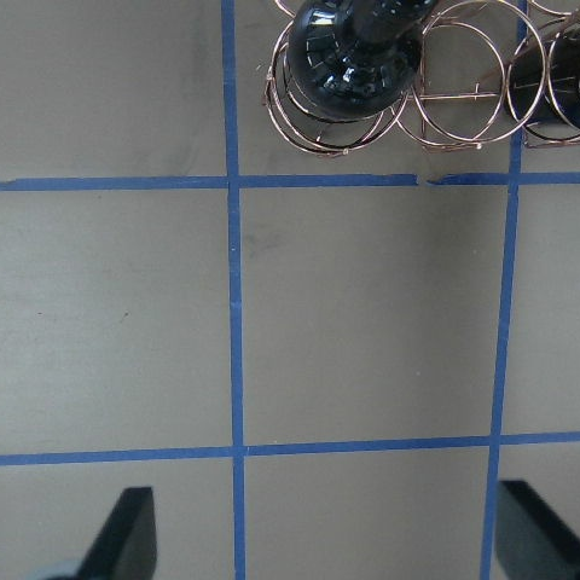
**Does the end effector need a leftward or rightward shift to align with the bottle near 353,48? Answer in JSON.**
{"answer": "right"}

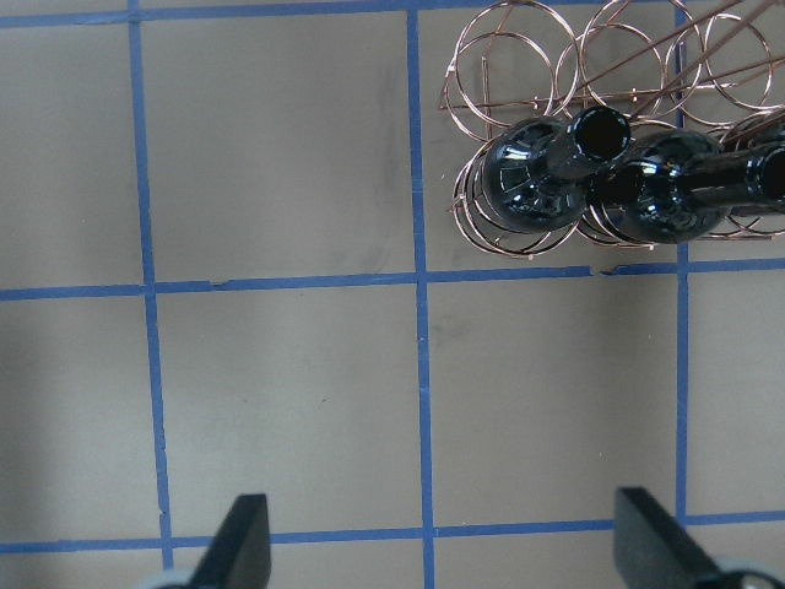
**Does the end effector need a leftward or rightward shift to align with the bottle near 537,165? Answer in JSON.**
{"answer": "right"}

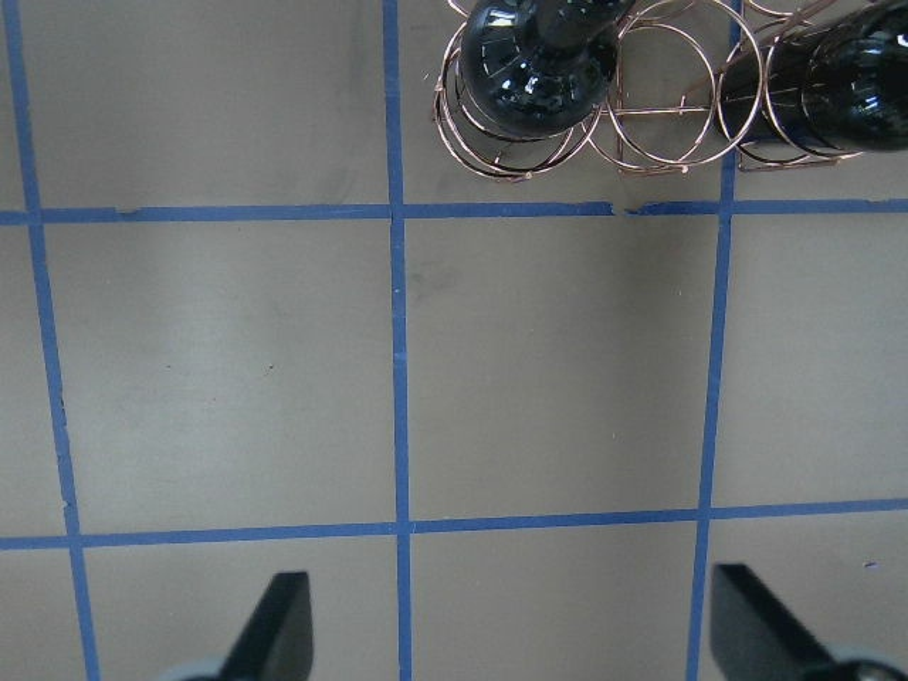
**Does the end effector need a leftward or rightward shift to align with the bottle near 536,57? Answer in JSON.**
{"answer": "right"}

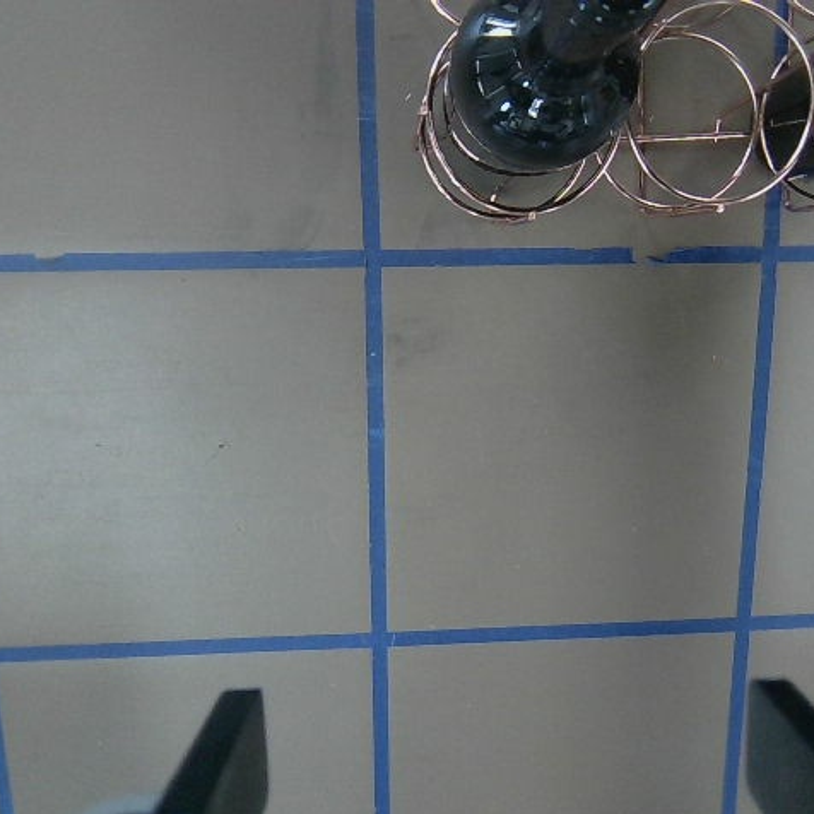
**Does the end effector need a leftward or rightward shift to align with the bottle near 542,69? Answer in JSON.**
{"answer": "right"}

